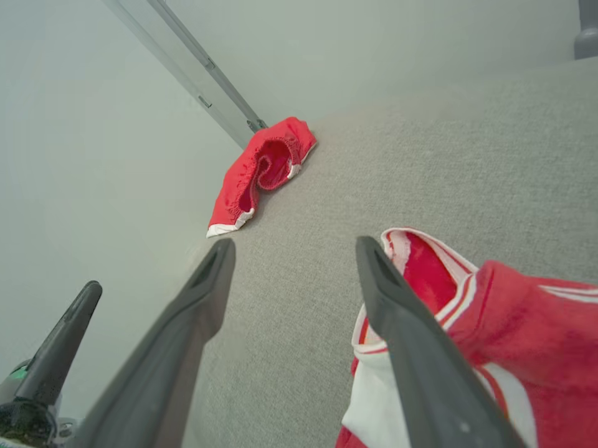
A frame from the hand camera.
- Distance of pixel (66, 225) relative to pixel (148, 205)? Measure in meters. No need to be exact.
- 0.20 m
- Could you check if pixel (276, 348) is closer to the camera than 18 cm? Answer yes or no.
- No
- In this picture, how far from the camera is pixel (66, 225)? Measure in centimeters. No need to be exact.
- 72 cm
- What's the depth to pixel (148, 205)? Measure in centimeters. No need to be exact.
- 85 cm
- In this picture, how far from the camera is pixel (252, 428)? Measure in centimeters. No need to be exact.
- 27 cm
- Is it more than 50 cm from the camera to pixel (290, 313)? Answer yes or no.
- No
